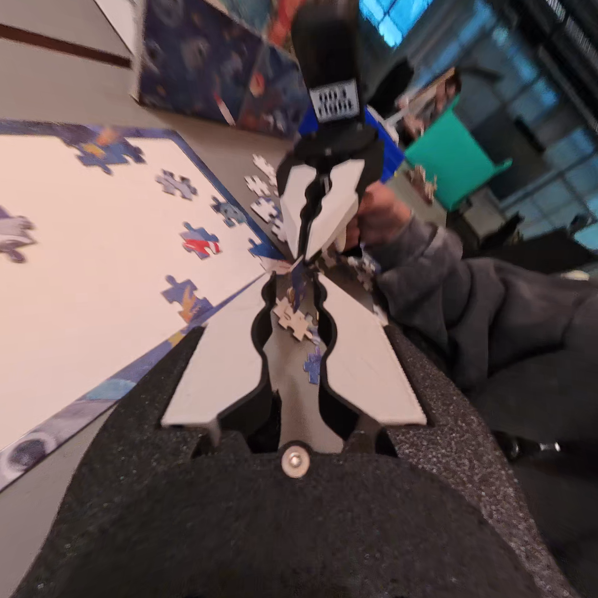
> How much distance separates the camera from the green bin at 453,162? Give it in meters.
1.248 m
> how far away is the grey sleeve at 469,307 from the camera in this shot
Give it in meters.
0.371 m
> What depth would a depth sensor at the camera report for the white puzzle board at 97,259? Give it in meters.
0.178 m
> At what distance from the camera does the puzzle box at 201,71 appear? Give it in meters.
0.302 m
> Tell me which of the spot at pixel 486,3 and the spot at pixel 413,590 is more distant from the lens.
The spot at pixel 486,3
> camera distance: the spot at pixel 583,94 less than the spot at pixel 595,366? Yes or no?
No
